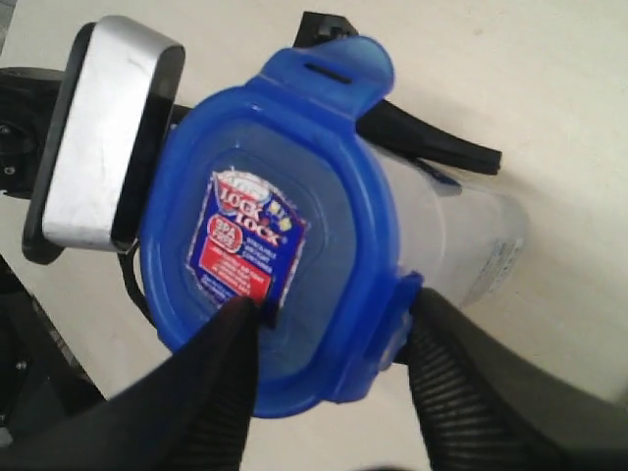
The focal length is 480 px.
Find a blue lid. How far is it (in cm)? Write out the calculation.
Position in the image: (271, 208)
Edges: (255, 77), (299, 411)
Apparent size = sqrt((299 - 255)^2 + (411 - 77)^2) = 337 px
Physical size: about 7.7 cm
Depth = focal length * physical size / apparent size = 480 * 7.7 / 337 = 11.0 cm
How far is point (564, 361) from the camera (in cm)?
22.4
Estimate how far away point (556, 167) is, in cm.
22.3
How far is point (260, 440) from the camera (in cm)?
32.0
